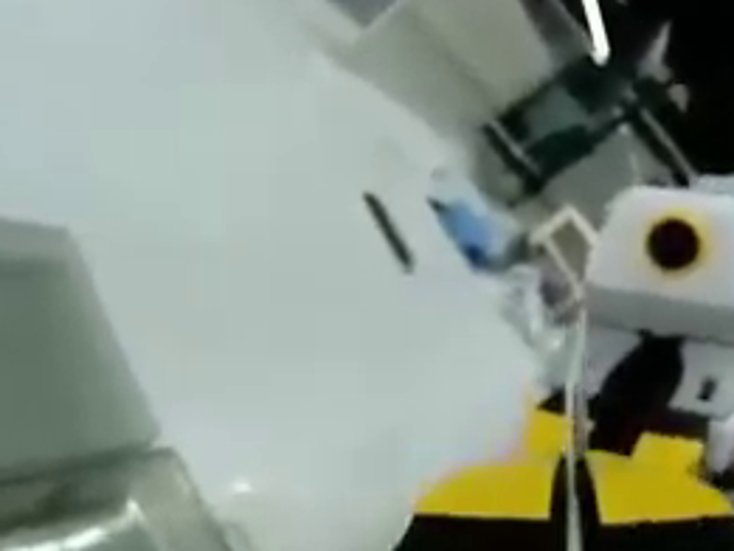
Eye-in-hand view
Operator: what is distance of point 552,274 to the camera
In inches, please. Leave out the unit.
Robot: 50.3
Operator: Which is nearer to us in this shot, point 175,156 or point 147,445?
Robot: point 147,445
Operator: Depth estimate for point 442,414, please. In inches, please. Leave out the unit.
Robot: 23.1
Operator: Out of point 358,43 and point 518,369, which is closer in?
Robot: point 518,369
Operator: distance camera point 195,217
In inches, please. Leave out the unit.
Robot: 17.7
